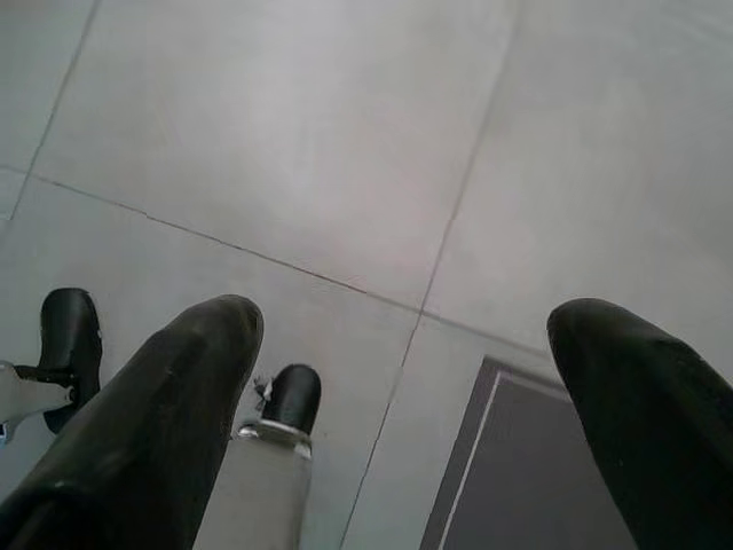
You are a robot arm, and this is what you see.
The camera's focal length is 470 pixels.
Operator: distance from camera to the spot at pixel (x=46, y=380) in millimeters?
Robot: About 520 millimeters
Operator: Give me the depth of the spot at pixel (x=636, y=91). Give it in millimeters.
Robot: About 652 millimeters
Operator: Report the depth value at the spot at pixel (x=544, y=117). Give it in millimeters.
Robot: About 643 millimeters
